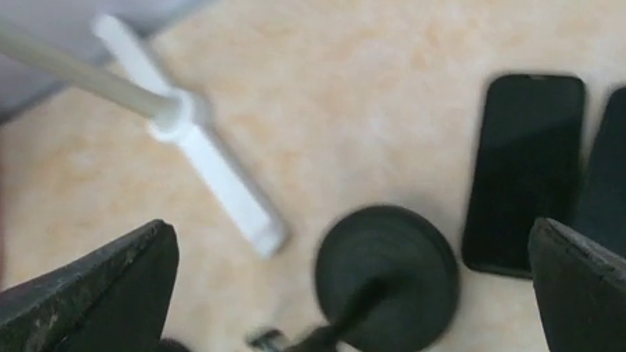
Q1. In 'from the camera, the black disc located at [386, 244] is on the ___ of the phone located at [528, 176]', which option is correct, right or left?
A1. left

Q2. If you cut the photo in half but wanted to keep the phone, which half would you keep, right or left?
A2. right

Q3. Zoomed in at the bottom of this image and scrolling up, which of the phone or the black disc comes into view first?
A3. the black disc

